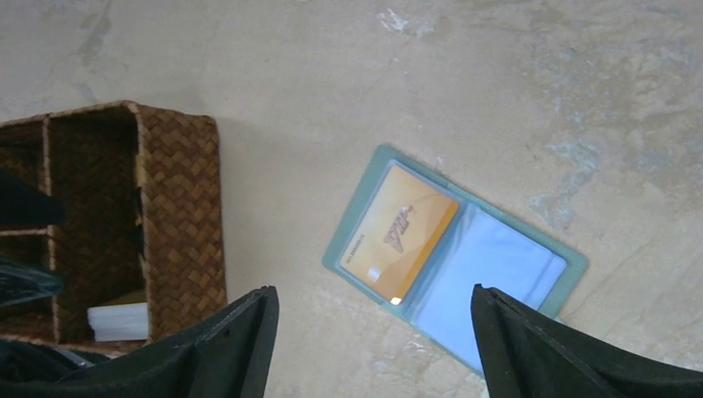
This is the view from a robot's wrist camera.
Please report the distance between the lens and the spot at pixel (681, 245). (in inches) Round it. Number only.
10
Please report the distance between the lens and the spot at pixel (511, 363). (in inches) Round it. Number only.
4
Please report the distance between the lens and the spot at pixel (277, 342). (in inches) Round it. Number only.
15
